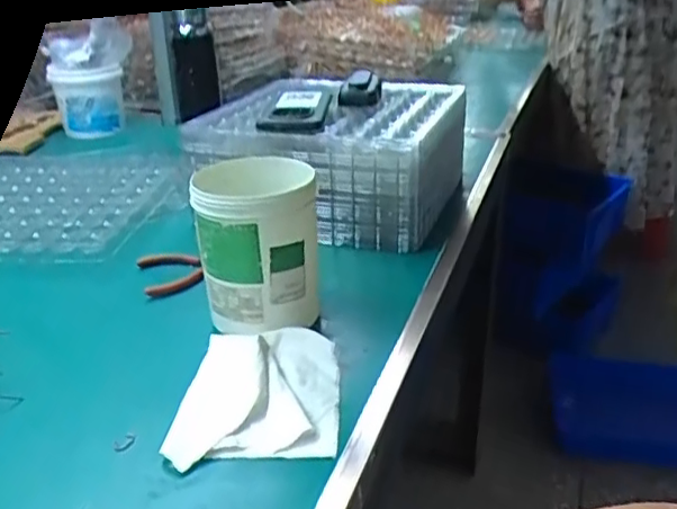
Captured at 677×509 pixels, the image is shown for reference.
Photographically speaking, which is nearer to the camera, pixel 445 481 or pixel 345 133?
pixel 345 133

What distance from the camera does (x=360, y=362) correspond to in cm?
56.5

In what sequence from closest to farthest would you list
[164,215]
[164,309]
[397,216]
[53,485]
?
[53,485], [164,309], [397,216], [164,215]

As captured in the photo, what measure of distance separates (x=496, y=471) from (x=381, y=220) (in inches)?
33.18

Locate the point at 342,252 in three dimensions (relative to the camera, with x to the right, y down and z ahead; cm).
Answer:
(0.4, -0.2, 74.3)

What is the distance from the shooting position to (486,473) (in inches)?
53.17

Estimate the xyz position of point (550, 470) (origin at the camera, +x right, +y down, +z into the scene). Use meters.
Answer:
(0.435, 0.442, 1.376)

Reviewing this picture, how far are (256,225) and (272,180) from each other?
0.066 m

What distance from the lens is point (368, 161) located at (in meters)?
0.692

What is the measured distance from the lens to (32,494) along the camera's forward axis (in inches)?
17.24

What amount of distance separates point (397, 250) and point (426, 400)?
66.3 centimetres

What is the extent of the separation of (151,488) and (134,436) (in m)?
0.052

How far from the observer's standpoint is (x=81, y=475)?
45.3cm

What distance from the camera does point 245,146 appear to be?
742 mm

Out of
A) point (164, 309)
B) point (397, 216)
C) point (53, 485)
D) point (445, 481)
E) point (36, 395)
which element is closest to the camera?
point (53, 485)

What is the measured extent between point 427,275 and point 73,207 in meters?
0.440

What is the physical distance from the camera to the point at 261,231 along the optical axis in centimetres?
53.0

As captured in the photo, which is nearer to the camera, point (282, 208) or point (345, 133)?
point (282, 208)

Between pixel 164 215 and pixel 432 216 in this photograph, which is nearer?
pixel 432 216

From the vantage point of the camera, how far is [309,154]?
720mm

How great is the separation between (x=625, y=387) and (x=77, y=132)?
1.254 m

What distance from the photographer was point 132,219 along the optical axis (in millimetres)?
793

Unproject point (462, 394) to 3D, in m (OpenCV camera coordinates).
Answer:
(0.247, 0.279, 1.333)
